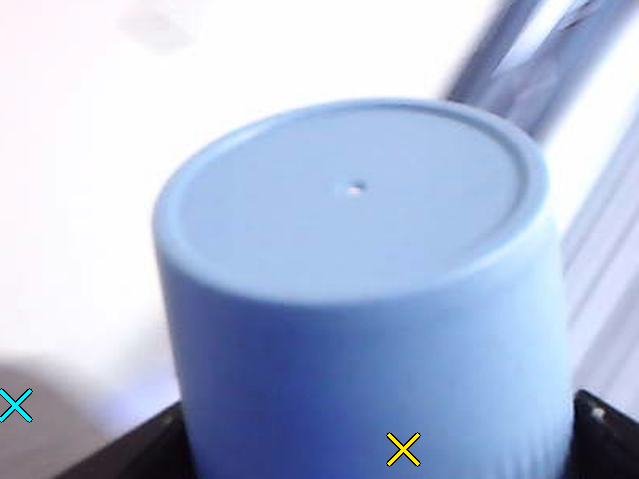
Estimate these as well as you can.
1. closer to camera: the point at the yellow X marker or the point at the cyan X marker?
point at the yellow X marker
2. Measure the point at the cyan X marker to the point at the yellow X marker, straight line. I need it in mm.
900
